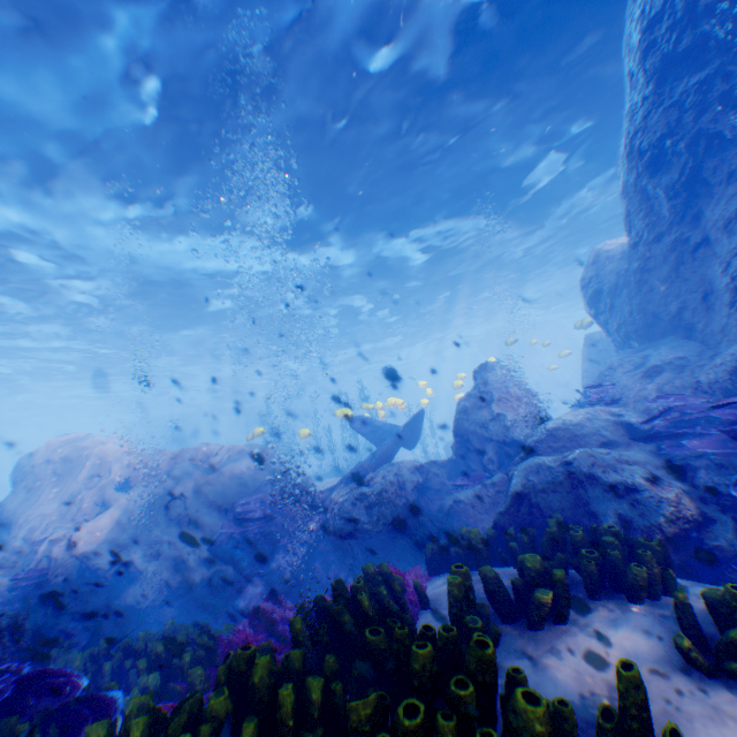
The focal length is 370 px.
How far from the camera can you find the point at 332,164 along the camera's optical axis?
1256cm

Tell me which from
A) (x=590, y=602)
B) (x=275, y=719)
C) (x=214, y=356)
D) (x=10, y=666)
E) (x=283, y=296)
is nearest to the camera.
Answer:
(x=275, y=719)

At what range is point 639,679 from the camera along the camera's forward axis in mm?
2010

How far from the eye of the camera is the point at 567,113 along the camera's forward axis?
1209 cm

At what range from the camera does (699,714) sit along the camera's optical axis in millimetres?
2422

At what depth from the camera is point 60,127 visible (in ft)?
31.6

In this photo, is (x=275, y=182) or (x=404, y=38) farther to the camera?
(x=275, y=182)

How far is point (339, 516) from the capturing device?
9.08 meters

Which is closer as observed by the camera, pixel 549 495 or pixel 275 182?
pixel 549 495

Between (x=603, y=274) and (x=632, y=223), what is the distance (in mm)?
2602

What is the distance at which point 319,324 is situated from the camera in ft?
98.2

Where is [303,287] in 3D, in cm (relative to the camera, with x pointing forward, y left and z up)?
(2222, 392, 490)

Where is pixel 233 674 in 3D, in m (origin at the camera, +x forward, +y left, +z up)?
(2.51, 0.92, -2.08)

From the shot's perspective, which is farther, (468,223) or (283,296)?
(283,296)

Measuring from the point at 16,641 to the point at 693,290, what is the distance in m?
13.5

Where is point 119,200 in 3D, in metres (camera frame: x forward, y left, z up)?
(12.58, 8.51, 5.72)

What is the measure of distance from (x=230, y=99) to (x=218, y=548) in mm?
12311

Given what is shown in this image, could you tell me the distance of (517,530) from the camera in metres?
5.95

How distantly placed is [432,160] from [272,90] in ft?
19.7

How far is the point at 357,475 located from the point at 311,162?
10571 millimetres

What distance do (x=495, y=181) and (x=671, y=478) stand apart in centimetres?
1331

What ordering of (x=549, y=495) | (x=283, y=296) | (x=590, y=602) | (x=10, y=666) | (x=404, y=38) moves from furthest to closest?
(x=283, y=296) → (x=404, y=38) → (x=549, y=495) → (x=590, y=602) → (x=10, y=666)

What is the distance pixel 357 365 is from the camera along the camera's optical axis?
169 feet
